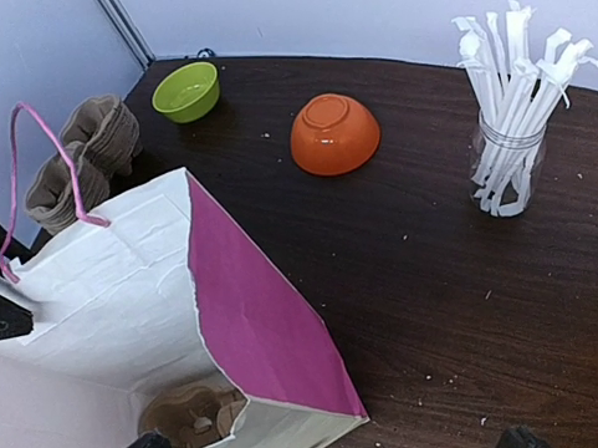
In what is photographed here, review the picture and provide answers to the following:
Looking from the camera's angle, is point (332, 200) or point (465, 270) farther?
point (332, 200)

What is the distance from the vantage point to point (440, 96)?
0.532 meters

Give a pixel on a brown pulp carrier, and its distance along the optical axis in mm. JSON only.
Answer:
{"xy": [185, 417], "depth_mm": 369}

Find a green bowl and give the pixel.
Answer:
(188, 92)

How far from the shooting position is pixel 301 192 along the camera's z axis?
20.22 inches

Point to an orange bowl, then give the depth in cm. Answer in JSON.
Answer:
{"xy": [333, 135], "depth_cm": 48.5}

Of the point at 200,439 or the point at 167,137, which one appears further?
the point at 167,137

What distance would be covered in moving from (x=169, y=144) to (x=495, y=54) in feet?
1.671

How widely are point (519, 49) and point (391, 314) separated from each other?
27.1 cm

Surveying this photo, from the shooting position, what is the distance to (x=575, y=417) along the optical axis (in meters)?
0.297

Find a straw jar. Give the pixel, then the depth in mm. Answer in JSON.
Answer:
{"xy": [505, 141], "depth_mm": 325}

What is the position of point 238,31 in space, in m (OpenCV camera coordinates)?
(-0.110, -0.336, 0.685)

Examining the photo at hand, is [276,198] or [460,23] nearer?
[460,23]

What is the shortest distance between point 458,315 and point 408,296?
0.054m

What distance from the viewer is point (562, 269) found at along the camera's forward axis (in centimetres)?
37.0

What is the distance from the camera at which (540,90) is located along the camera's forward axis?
0.258 meters

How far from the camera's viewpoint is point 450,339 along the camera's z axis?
37.3cm

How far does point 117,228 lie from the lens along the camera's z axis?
0.673 ft

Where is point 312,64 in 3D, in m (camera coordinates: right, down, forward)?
(0.020, -0.255, 0.641)

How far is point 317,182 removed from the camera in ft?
1.689

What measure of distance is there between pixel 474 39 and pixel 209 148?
1.407ft
